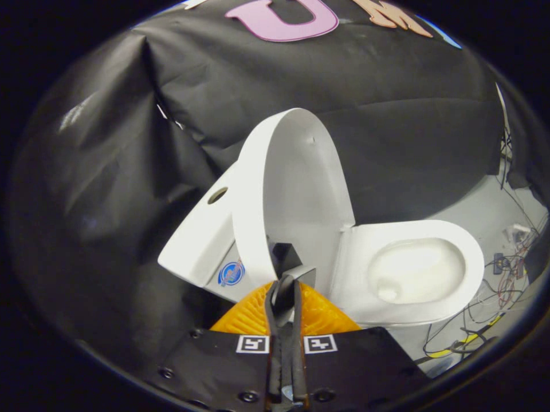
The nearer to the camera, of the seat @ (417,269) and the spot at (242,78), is the seat @ (417,269).
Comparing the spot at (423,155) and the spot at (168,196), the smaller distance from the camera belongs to the spot at (168,196).
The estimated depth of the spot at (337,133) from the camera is 556mm.
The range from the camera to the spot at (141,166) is 415mm.
